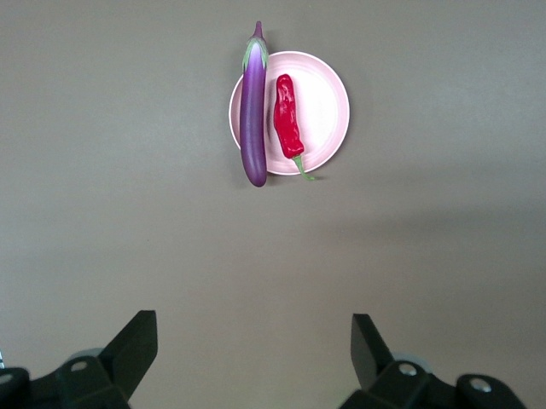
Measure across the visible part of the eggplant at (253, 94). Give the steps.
Physical size ~ 23.5 cm
Edges: (252, 184), (254, 31)
Size in pixels = sqrt((254 - 252)**2 + (184 - 31)**2) = 153 px
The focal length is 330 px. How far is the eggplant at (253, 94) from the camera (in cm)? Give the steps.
Distance = focal length * physical size / size in pixels = 330 * 23.5 / 153 = 50.7 cm
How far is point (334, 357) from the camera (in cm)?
64.2
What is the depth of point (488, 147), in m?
0.549
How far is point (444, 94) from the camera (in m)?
0.540
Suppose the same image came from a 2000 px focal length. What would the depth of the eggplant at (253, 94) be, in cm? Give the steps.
Distance = focal length * physical size / size in pixels = 2000 * 23.5 / 153 = 307.2 cm
